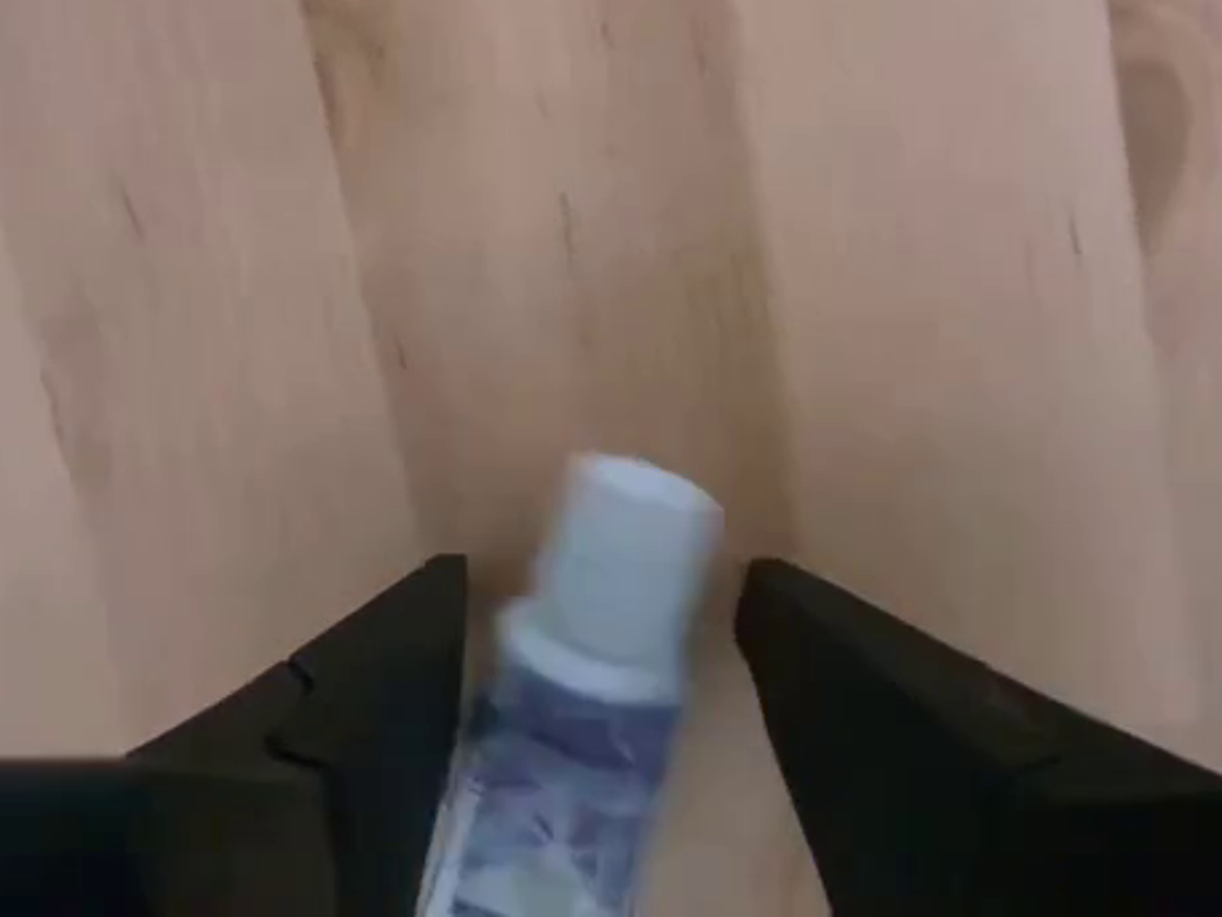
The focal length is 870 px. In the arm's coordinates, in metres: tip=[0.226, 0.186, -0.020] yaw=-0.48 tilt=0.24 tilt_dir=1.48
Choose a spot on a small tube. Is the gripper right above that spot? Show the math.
Small tube: pixel (594, 637)
Going straight down, the gripper lands at: (630, 587)
Gap right in the picture: about -0.004 m
Gap up in the picture: about 0.001 m
Picture right, in the arm's axes = (cos(yaw), sin(yaw)) = (cos(-0.48), sin(-0.48)) = (0.887, -0.462)
Picture up, in the arm's axes = (-sin(yaw), cos(yaw)) = (0.462, 0.887)
Move = gap right * picture right + gap up * picture up = -0.004 * (0.887, -0.462) + 0.001 * (0.462, 0.887) = (-0.003, 0.003) m
Target = tip + move = (0.226, 0.186) + (-0.003, 0.003) = (0.223, 0.189) m
Length of the move = sqrt((-0.003)^2 + 0.003^2) = 0.004 m
Lined up (within 0.02 m)? 0.004 < 0.02, so yes
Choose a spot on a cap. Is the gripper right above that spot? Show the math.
Cap: pixel (621, 530)
Going straight down, the gripper lands at: (630, 587)
Gap right in the picture: about -0.002 m
Gap up in the picture: about 0.012 m
Picture right, in the arm's axes = (cos(yaw), sin(yaw)) = (cos(-0.48), sin(-0.48)) = (0.887, -0.462)
Picture up, in the arm's axes = (-sin(yaw), cos(yaw)) = (0.462, 0.887)
Move = gap right * picture right + gap up * picture up = -0.002 * (0.887, -0.462) + 0.012 * (0.462, 0.887) = (0.004, 0.012) m
Target = tip + move = (0.226, 0.186) + (0.004, 0.012) = (0.230, 0.198) m
Length of the move = sqrt(0.004^2 + 0.012^2) = 0.013 m
Lined up (within 0.02 m)? 0.013 < 0.02, so yes
